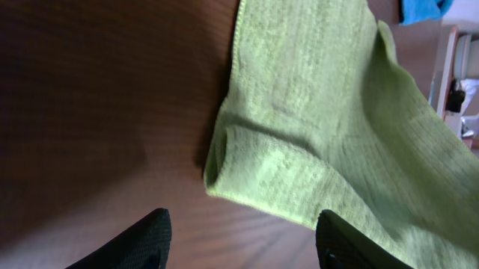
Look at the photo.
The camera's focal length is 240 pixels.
Which way should the end effector shift to line up with the cloth @ x=334, y=142, left or right?
1. right
2. left
1
The cloth @ x=334, y=142: still ahead of the fingertips after they advance 0.09 metres in the direction they face?
1. No
2. Yes
2
